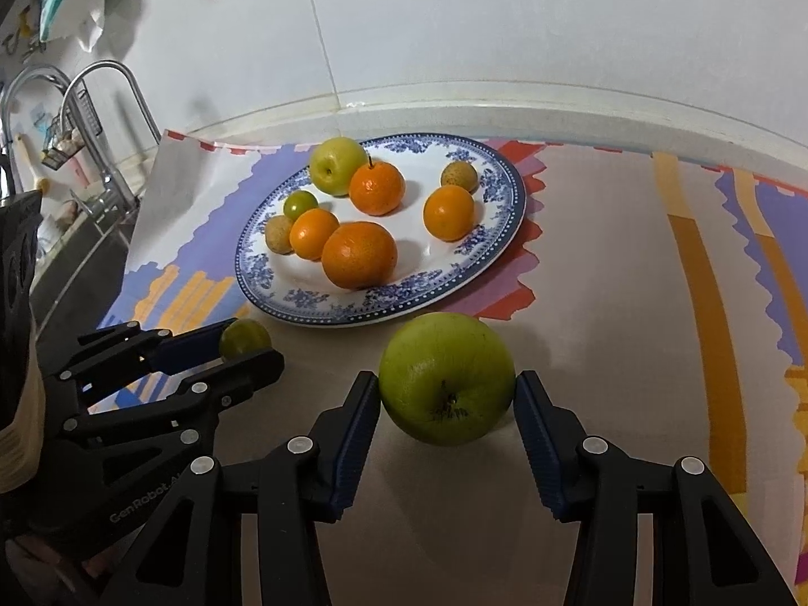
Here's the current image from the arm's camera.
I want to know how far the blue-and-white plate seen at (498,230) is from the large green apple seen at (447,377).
My estimate is 124 mm.
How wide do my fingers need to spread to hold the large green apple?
Best guess: 45 mm.
